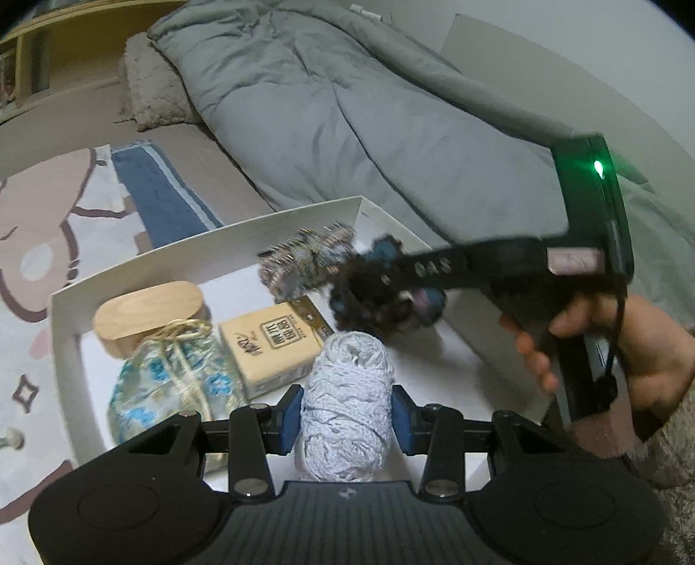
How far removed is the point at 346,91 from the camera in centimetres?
39.6

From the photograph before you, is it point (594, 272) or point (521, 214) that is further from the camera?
point (521, 214)

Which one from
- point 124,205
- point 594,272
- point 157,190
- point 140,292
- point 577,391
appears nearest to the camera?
point 594,272

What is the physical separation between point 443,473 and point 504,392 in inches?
9.49

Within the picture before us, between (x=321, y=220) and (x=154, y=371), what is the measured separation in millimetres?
218

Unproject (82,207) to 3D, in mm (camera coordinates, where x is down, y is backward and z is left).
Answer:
(-132, -271, 314)

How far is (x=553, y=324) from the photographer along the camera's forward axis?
0.15 metres

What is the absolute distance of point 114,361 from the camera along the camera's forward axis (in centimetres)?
19.5

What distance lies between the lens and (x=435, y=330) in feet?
0.98

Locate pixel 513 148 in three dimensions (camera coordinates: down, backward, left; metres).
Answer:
(-0.240, -0.368, -0.233)

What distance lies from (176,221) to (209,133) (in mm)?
344

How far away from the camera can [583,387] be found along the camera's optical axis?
5.73 inches

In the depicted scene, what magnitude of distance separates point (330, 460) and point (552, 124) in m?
0.63

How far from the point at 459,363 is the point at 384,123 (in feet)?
0.96

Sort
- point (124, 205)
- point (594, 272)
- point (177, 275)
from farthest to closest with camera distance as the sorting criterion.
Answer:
point (124, 205), point (177, 275), point (594, 272)

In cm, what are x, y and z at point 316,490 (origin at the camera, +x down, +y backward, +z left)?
(3.6, -6.0, 0.6)

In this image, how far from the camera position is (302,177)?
37.1 cm

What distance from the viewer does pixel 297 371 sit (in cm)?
21.8

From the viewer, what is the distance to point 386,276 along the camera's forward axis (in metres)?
0.17

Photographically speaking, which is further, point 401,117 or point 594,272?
point 401,117

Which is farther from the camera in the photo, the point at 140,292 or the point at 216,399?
the point at 140,292

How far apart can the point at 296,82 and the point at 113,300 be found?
18.29 inches

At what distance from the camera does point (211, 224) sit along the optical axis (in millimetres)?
333
